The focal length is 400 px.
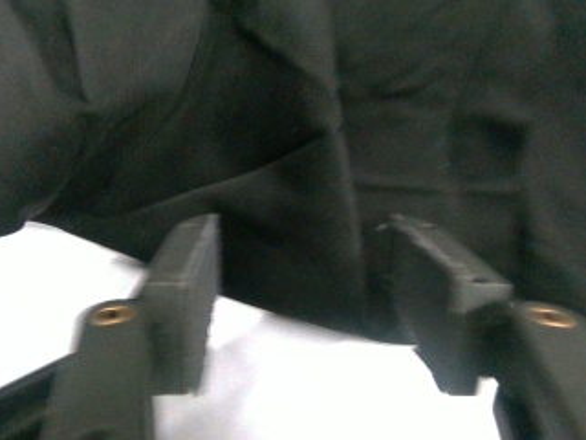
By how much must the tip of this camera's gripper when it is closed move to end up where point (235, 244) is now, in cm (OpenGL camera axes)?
(-2.2, -0.1, -1.9)

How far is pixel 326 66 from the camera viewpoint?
0.139 meters

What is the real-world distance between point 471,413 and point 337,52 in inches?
5.05

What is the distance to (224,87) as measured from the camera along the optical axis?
139mm

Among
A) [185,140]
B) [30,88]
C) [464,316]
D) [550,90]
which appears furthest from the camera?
[550,90]

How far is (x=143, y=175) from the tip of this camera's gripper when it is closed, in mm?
59

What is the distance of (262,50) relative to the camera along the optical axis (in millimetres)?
139

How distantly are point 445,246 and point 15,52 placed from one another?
0.131 meters

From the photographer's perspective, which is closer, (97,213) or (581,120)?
(97,213)

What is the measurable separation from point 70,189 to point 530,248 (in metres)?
0.158

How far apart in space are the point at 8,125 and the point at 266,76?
0.081 meters

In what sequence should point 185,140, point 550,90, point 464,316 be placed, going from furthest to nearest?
point 550,90 → point 185,140 → point 464,316

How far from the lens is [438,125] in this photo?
164 mm

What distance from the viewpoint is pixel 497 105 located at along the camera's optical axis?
0.163m

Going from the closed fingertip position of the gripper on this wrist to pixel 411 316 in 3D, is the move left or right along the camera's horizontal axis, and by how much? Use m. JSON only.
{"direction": "right", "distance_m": 0.024}

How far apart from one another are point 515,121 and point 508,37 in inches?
1.43

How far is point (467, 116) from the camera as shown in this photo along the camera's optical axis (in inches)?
6.50

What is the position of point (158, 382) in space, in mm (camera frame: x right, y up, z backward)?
(-25, -29, -71)

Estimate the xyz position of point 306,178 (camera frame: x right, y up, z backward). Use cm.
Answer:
(0.4, 1.4, -13.5)

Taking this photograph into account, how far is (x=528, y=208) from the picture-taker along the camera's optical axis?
0.149 meters

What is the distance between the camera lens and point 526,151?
0.518 ft

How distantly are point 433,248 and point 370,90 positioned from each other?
94 millimetres

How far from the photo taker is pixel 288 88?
138mm

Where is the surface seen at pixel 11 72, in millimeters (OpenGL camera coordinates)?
(-82, 43, -111)

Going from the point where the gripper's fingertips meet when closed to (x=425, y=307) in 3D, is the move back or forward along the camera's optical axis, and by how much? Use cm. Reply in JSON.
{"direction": "back", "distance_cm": 2.9}

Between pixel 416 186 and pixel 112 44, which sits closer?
pixel 112 44
